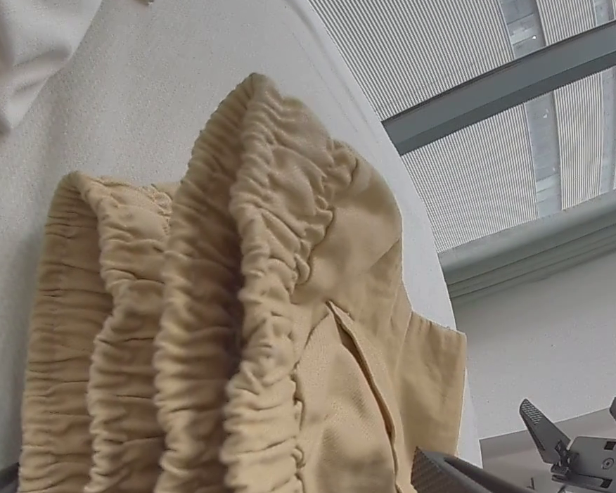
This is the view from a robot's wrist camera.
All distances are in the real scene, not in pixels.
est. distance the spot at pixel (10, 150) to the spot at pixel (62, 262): 0.04 m
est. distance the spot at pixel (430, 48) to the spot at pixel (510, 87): 0.32 m
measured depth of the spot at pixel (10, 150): 0.07 m
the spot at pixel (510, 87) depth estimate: 1.23 m
